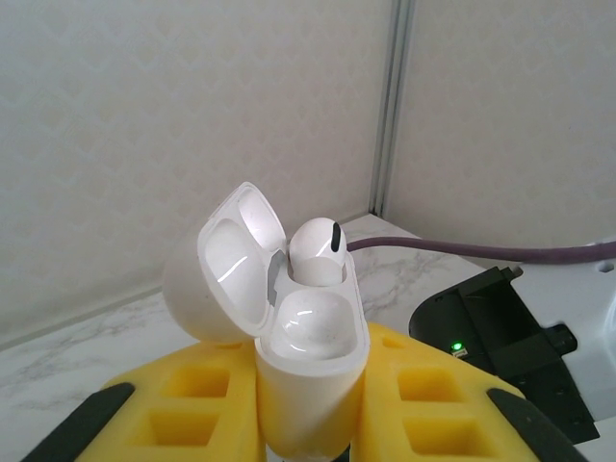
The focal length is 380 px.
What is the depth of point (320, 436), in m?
0.068
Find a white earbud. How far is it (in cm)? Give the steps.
Location: (318, 247)
Edge pixels: (289, 252), (346, 252)
Apparent size = 346 - 289 = 57 px
True size ≈ 1.5 cm
Depth = focal length * true size / apparent size = 380 * 1.5 / 57 = 10.0 cm
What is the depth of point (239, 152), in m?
0.672
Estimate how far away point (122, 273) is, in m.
0.625
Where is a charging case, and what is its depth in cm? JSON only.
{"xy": [232, 291], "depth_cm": 6.5}
